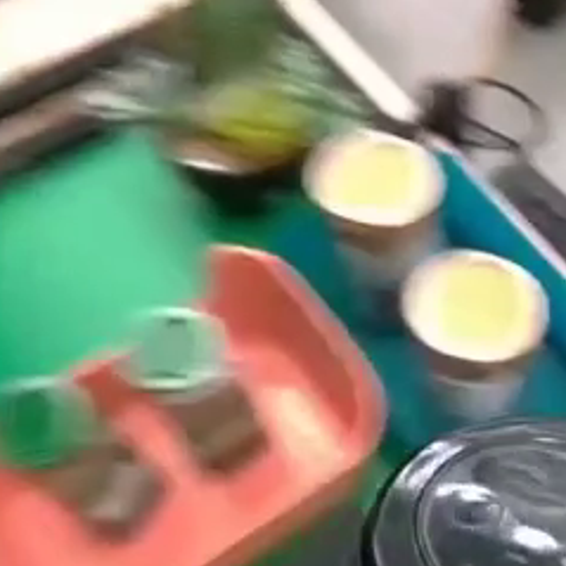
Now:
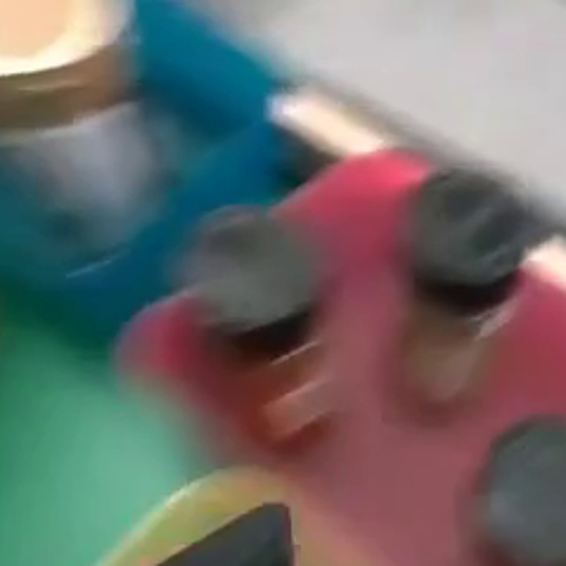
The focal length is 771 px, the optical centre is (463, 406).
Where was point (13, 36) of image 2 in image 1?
[475, 329]
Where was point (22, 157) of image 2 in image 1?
[450, 391]
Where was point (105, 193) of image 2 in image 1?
[486, 408]
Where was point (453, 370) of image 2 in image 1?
out of view
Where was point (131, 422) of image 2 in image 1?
out of view
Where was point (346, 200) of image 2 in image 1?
out of view
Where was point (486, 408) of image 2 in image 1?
out of view
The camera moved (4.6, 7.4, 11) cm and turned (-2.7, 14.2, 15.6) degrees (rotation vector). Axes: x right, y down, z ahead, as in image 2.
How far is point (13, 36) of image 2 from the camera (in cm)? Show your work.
Same point in image 1: (475, 329)
Lens distortion: too large to triangulate
Depth ≈ 23.5 cm
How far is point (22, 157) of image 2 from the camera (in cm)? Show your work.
Same point in image 1: (450, 391)
Lens distortion: too large to triangulate
Depth ≈ 25.8 cm
